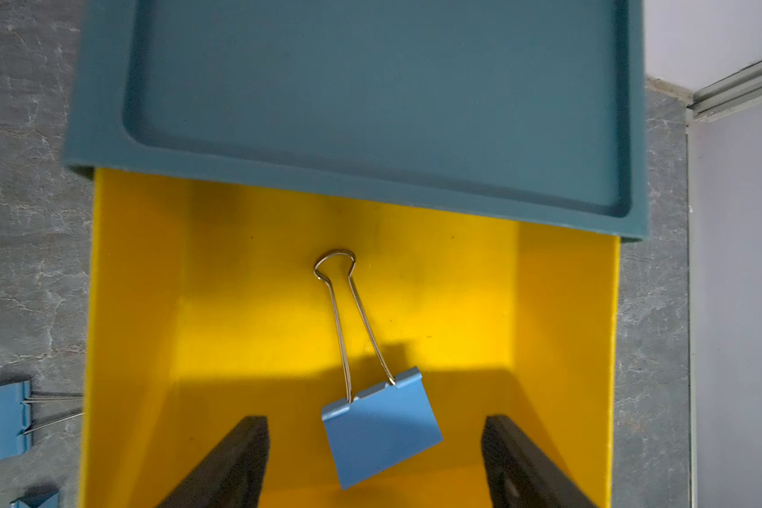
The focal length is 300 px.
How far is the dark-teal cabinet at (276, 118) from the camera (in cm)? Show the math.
True size: about 18.4 cm
Opposite edges: (68, 118), (644, 118)
Apparent size = 644 - 68 = 576 px
Distance = focal length * true size / apparent size = 300 * 18.4 / 576 = 9.6 cm
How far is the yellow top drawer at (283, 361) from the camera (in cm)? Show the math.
True size: about 18.1 cm
Opposite edges: (87, 351), (613, 378)
Apparent size = sqrt((613 - 87)^2 + (378 - 351)^2) = 527 px
Distance = focal length * true size / apparent size = 300 * 18.1 / 527 = 10.3 cm
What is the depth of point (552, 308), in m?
0.146
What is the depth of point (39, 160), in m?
0.252
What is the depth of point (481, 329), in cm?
16.4
